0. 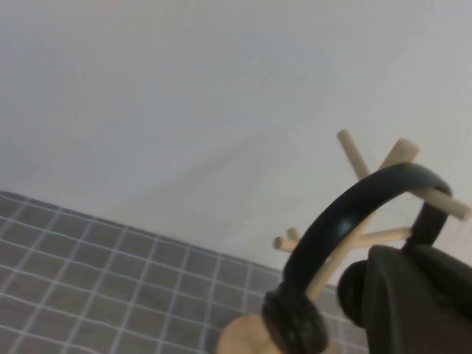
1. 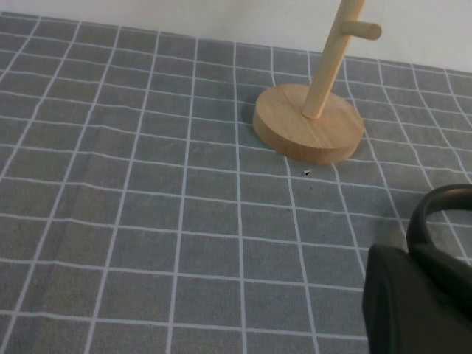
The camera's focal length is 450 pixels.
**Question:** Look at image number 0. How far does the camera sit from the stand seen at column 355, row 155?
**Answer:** approx. 43.3 centimeters

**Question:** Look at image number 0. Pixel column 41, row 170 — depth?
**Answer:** approx. 63.7 centimeters

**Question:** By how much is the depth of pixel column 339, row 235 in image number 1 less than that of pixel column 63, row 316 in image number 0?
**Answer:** 15.3 centimeters

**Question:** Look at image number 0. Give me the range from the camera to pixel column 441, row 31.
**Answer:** approx. 47.5 centimeters

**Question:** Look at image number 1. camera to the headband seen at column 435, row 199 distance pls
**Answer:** approx. 41.3 centimeters

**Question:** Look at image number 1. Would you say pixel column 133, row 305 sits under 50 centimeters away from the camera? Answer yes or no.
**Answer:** yes

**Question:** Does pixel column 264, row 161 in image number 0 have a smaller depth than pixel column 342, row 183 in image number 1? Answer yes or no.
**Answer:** no

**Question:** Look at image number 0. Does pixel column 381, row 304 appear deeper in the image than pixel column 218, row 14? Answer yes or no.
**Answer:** no

